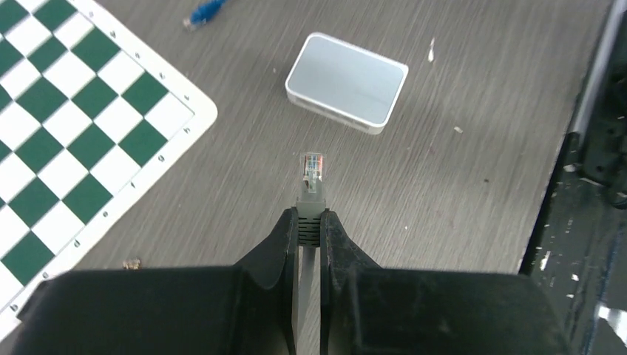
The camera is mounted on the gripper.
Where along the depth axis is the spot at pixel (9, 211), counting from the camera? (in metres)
The depth is 0.304 m.
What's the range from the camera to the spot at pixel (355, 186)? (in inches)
12.0 in or so.
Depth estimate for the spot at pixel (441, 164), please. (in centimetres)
That's 30.9 cm.
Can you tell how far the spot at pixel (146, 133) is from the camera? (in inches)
Roughly 12.5 in from the viewpoint.
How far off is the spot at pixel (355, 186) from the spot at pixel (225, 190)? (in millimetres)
125 mm or so.
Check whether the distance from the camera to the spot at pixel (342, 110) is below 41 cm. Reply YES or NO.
YES
